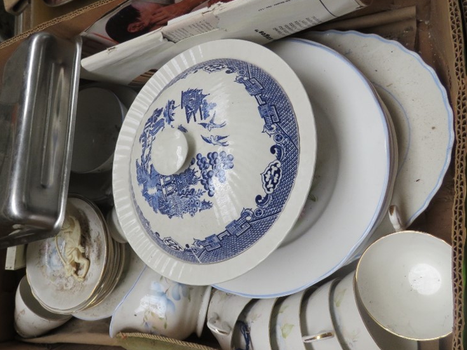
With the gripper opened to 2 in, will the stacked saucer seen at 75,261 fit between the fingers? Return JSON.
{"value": false}
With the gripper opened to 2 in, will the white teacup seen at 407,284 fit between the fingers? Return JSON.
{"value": false}
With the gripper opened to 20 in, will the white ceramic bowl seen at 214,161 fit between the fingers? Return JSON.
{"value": true}
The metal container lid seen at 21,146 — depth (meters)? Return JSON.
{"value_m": 0.590}
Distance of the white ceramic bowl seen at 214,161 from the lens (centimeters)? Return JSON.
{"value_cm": 46.9}
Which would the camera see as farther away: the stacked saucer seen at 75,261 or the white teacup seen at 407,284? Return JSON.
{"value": "stacked saucer"}
